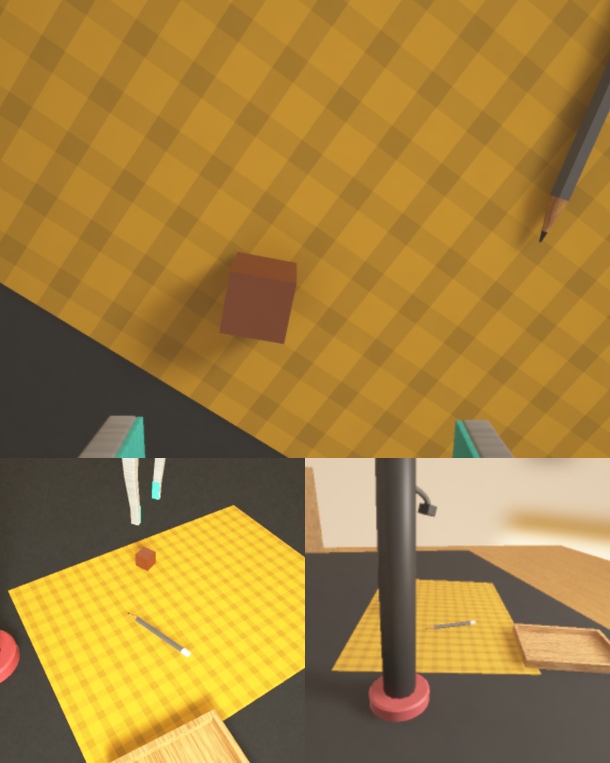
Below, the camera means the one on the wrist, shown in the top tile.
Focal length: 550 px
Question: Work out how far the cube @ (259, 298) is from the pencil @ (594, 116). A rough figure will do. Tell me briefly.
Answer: Estimated: 15 centimetres.

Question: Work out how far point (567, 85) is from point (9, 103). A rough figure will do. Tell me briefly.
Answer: Estimated: 23 centimetres.

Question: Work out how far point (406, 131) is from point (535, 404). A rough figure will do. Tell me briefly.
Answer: Estimated: 15 centimetres.

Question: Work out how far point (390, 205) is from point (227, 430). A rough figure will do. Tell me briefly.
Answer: Estimated: 13 centimetres.

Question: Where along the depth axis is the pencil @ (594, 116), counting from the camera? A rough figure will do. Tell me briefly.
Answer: Somewhere near 22 centimetres.

